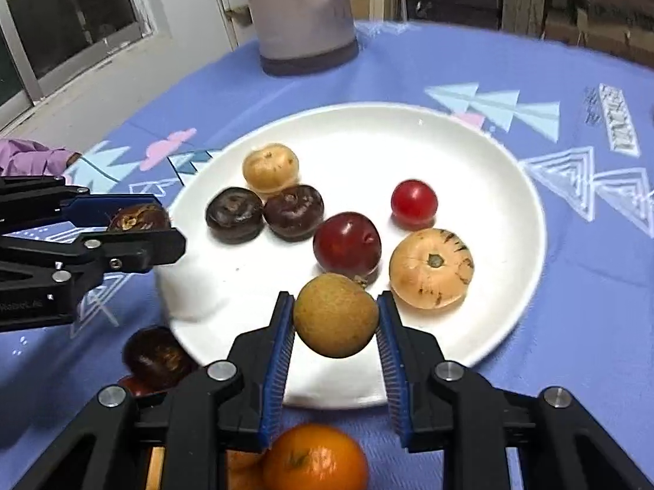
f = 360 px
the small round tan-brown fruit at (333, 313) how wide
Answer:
26 millimetres.
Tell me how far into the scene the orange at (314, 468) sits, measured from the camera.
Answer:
118 millimetres.
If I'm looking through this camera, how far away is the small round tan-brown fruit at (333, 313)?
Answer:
106 millimetres.
